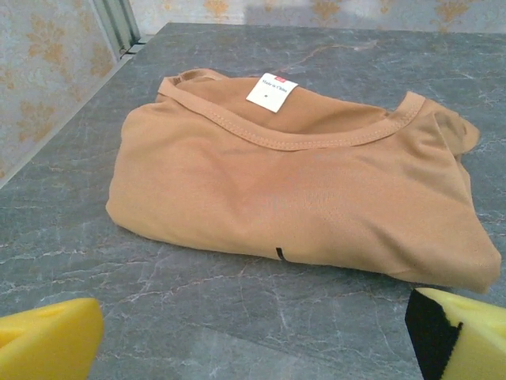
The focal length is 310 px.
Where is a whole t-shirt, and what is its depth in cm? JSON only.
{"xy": [300, 191], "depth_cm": 17.4}
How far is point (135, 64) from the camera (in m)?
0.37
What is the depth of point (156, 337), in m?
0.16
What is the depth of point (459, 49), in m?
0.34
